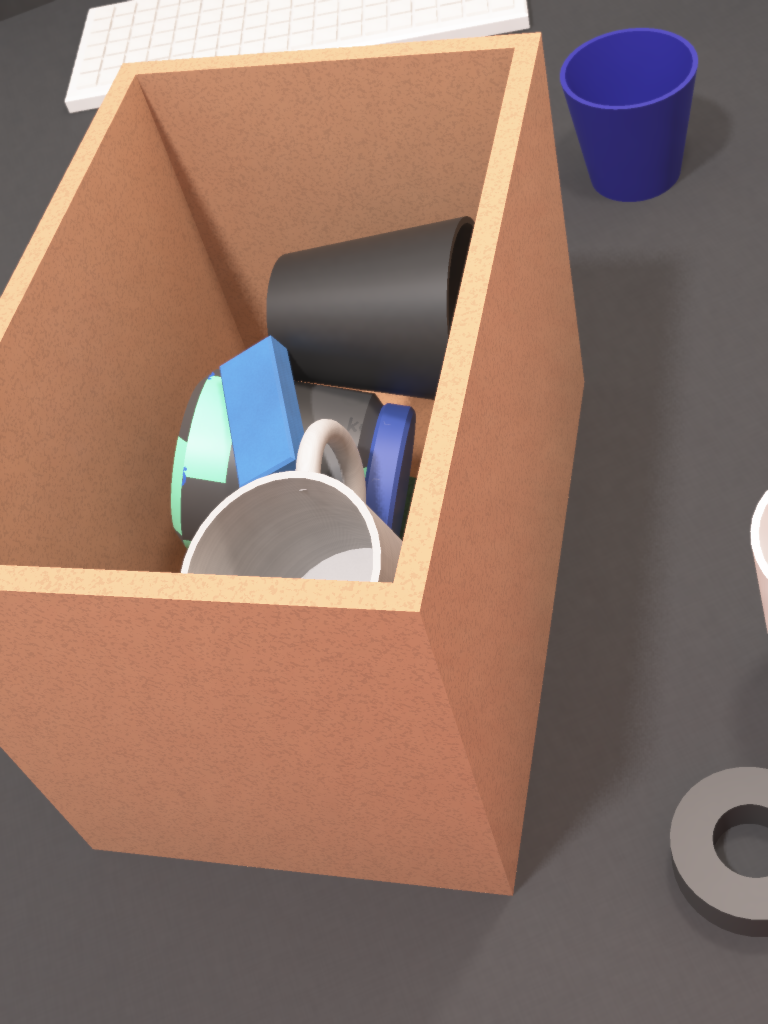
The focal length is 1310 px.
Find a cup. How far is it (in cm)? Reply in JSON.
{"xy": [637, 133], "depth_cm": 76.8}
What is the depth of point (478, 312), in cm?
46.5
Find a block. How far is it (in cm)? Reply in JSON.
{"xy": [262, 411], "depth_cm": 55.7}
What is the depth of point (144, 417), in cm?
63.1
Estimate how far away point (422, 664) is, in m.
0.415
